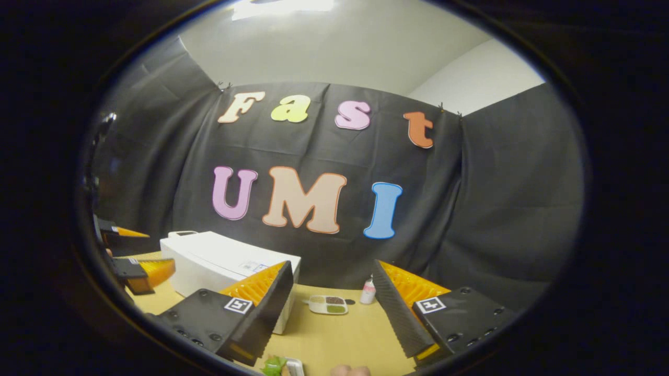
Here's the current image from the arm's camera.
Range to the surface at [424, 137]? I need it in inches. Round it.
33
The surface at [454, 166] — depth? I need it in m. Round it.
0.80
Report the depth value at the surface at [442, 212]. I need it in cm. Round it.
79
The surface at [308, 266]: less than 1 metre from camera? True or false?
true
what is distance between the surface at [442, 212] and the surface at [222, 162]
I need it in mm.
1287
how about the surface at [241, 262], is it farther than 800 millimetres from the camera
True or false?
false
